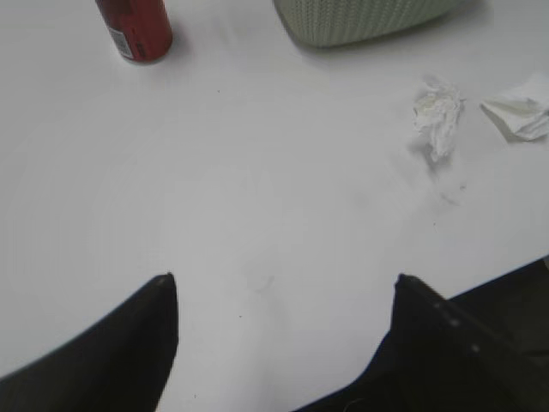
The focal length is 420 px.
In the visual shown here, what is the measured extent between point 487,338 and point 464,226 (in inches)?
10.61

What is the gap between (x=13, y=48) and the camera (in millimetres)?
423

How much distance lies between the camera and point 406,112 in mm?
378

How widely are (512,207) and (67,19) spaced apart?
455 mm

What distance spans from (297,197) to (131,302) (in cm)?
25.3

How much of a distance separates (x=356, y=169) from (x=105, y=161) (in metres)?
0.215

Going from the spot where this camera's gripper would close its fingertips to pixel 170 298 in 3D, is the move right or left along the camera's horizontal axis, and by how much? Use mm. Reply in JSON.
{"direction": "left", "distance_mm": 30}

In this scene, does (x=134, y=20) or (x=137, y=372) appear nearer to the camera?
(x=137, y=372)

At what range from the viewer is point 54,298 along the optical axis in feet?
1.039

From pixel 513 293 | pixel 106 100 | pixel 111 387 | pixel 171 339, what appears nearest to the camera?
pixel 111 387

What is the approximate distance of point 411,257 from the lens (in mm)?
323

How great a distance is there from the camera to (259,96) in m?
0.390

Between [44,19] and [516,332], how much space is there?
512mm

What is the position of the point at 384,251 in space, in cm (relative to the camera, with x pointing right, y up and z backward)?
(8.5, -4.6, -32.5)

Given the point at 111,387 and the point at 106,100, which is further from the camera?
the point at 106,100

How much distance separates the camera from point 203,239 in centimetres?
33.2

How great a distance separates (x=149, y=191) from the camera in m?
0.352

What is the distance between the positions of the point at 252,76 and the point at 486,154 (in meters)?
0.218

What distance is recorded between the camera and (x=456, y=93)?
0.366 m

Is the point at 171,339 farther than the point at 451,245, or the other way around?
the point at 451,245

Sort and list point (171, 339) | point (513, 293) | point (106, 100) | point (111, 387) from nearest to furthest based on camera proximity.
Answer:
point (111, 387)
point (171, 339)
point (513, 293)
point (106, 100)

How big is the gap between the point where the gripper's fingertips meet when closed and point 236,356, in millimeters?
197

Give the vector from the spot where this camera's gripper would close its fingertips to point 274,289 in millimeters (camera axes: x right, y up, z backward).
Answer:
(-3, -41, -194)

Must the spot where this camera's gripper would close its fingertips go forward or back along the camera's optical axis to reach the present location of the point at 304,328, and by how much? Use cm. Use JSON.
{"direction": "forward", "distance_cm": 18.2}

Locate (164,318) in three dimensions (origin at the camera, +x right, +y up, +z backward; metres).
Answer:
(-0.028, -0.032, -0.107)

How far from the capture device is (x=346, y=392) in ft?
0.934

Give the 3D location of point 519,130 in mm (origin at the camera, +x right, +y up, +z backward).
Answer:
(208, 53, -362)
